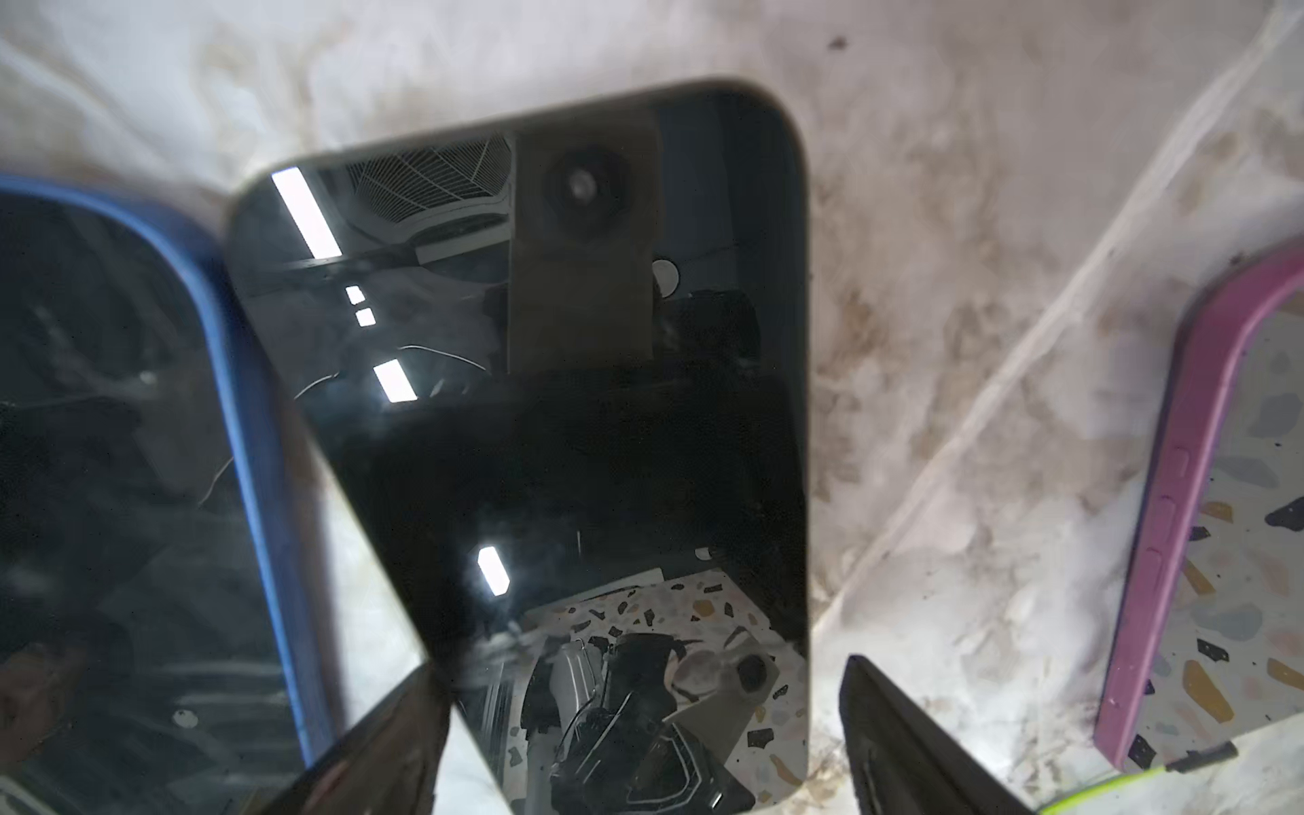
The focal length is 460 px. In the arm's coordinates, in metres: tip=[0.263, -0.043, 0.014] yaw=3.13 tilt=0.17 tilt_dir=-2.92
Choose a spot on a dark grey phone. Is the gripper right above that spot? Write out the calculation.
Dark grey phone: at (432, 303)
Going straight down, the gripper lands at: (644, 681)
Offset right in the picture ≈ -0.029 m
Offset up in the picture ≈ 0.074 m
Picture right, in the arm's axes = (cos(yaw), sin(yaw)) = (cos(3.13), sin(3.13)) = (-1.000, 0.012)
Picture up, in the arm's axes = (-sin(yaw), cos(yaw)) = (-0.012, -1.000)
Move = offset right × picture right + offset up × picture up = -0.029 × (-1.000, 0.012) + 0.074 × (-0.012, -1.000) = (0.028, -0.074) m
Target = tip + move = (0.263, -0.043) + (0.028, -0.074) = (0.291, -0.117) m
Distance to move = √(0.028² + (-0.074)²) = 0.079 m
Lined up (within 0.02 m)? 0.079 ≥ 0.02, so no
